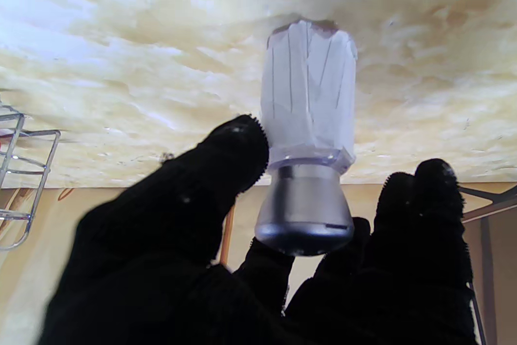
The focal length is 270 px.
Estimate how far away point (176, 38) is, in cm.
12.2
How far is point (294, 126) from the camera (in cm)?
9.6
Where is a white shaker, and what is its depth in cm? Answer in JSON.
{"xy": [306, 126], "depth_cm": 9.4}
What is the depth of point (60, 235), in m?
0.411
